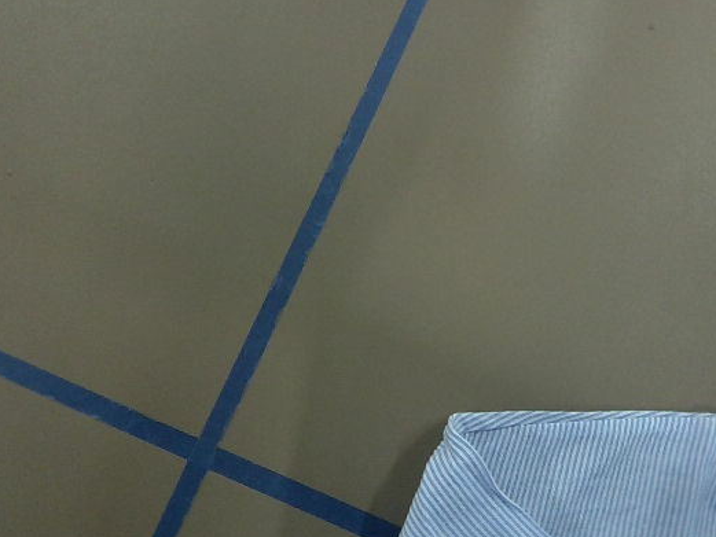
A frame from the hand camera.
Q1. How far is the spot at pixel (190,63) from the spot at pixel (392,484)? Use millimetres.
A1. 225

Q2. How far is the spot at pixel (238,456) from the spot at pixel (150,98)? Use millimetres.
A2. 178

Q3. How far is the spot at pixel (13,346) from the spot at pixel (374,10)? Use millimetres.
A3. 238

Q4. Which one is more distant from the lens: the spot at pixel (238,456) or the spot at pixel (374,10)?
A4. spot at pixel (374,10)

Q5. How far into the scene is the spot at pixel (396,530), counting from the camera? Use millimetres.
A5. 273

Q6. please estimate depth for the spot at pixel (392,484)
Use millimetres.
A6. 278

